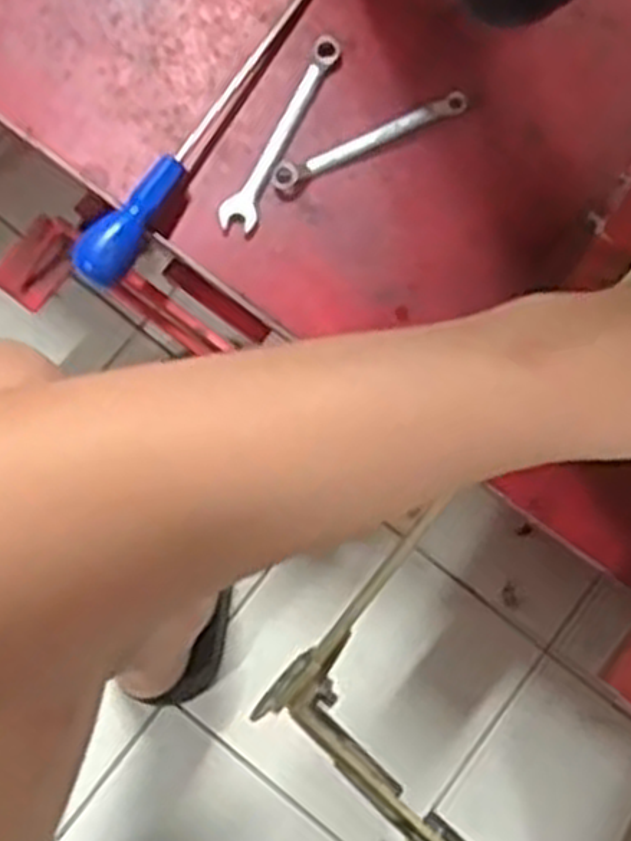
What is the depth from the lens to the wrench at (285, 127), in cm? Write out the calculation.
Edge pixels: (326, 35), (225, 233)
True span across the view ≈ 14.8 cm
Apparent span = √((326 - 225)² + (233 - 35)²) = 222 px
Focal length ≈ 1090 px
Depth = focal length × true span / apparent span = 1090 × 14.8 / 222 = 72.7 cm
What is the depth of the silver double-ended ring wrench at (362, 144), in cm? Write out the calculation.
Edge pixels: (271, 187), (463, 94)
True span across the view ≈ 14.2 cm
Apparent span = √((463 - 271)² + (187 - 94)²) = 213 px
Depth = focal length × true span / apparent span = 1090 × 14.2 / 213 = 72.7 cm
